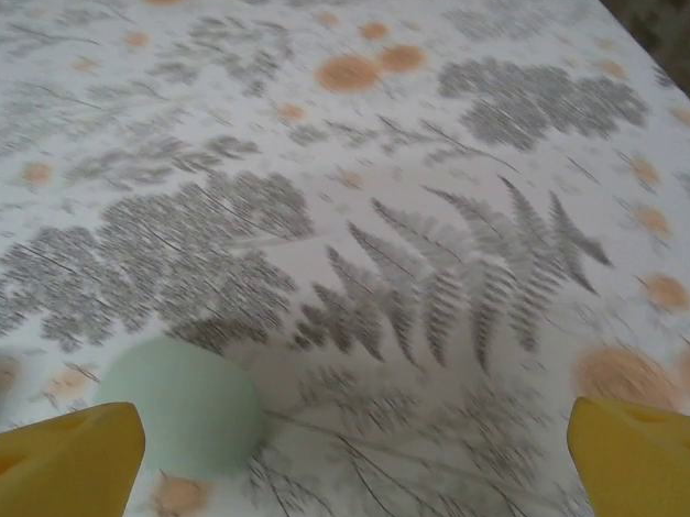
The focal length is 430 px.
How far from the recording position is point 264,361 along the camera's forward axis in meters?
0.18

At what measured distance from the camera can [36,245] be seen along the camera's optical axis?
213 mm

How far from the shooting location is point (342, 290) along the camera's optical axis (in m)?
0.20

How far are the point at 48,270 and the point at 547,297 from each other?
0.23 meters

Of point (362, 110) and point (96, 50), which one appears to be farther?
point (96, 50)

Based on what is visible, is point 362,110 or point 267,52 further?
point 267,52

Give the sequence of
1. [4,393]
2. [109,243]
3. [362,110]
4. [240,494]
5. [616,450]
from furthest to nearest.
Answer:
[362,110] > [109,243] > [4,393] > [240,494] > [616,450]

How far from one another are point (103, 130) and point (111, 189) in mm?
51

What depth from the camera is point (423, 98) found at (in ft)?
0.89

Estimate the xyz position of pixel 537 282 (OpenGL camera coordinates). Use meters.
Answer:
(0.090, -0.011, -0.200)

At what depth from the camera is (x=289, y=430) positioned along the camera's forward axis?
0.17 m

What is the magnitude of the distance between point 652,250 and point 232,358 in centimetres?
20.7

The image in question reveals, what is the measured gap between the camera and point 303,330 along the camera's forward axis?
0.19 meters

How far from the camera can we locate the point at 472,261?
20.6 cm

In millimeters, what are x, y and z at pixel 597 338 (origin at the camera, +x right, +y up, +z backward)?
(110, -35, -185)

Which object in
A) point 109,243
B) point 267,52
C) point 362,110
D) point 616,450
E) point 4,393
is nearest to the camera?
point 616,450

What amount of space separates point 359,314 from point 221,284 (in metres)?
0.07

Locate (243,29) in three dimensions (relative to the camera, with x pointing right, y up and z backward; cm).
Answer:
(-7.5, 17.0, -31.6)

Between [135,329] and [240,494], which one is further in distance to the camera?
[135,329]

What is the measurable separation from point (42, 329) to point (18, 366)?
0.02m

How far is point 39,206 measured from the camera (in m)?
0.23

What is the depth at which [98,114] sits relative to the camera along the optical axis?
10.44 inches

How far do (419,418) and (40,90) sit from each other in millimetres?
306
